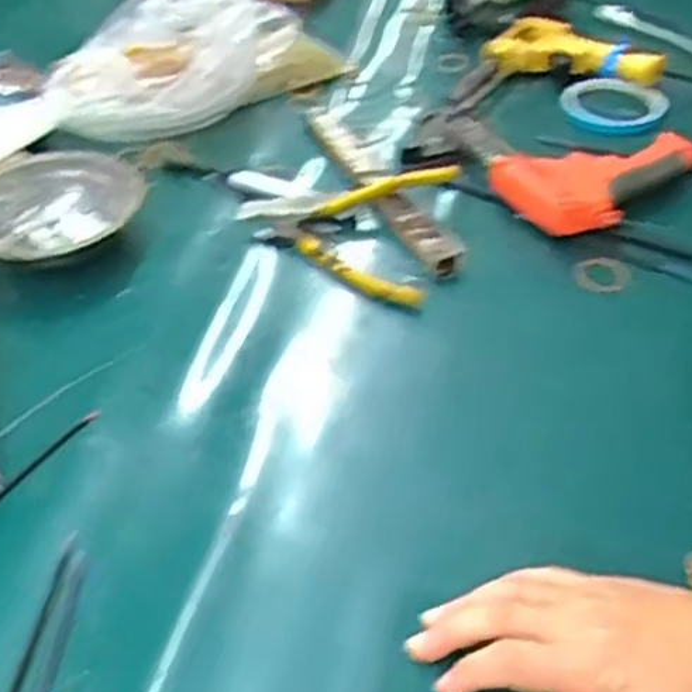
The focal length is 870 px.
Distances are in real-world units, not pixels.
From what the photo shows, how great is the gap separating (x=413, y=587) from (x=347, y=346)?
0.571 feet

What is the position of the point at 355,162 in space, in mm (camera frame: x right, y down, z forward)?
(8, -147, 699)

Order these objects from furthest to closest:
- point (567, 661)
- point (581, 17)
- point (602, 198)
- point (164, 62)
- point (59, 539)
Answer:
point (581, 17)
point (164, 62)
point (602, 198)
point (59, 539)
point (567, 661)

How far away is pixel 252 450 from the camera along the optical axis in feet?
1.670

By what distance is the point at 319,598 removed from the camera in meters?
0.440

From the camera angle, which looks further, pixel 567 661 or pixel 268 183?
pixel 268 183

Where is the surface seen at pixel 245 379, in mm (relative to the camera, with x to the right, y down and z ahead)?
(-63, 21, 548)

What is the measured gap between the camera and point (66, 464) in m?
0.496

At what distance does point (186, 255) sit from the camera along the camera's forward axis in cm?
63.5

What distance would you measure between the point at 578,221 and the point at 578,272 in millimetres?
45

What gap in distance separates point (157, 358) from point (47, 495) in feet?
0.405

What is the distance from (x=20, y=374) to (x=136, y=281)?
0.351 ft

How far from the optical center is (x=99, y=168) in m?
0.652

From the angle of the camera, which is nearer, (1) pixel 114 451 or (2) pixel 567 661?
(2) pixel 567 661

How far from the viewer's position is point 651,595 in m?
0.415

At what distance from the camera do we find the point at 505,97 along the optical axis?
768 mm

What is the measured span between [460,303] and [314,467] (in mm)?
167

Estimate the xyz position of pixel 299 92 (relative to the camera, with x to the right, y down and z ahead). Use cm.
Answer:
(-4.1, -22.3, 76.3)

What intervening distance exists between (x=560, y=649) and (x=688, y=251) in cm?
35.2

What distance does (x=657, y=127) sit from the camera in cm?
78.3

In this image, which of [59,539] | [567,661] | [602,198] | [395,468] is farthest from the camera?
[602,198]

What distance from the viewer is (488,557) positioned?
488 millimetres

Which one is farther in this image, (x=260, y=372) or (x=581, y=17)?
(x=581, y=17)
